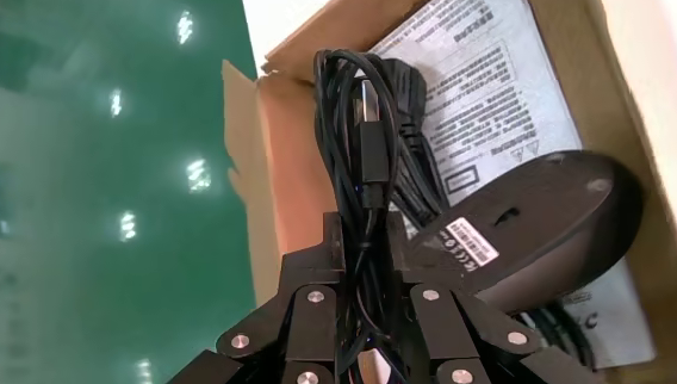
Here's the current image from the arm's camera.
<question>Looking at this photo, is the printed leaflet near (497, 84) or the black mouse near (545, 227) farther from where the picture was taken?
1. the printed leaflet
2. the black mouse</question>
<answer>1</answer>
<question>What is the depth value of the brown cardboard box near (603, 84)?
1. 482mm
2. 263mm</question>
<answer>2</answer>
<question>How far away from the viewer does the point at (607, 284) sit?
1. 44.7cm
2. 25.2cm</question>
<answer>2</answer>
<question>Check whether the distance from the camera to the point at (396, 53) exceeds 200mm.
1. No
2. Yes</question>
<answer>2</answer>
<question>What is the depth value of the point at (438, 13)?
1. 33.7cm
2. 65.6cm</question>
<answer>1</answer>
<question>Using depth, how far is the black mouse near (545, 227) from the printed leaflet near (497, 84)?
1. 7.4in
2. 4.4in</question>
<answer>2</answer>
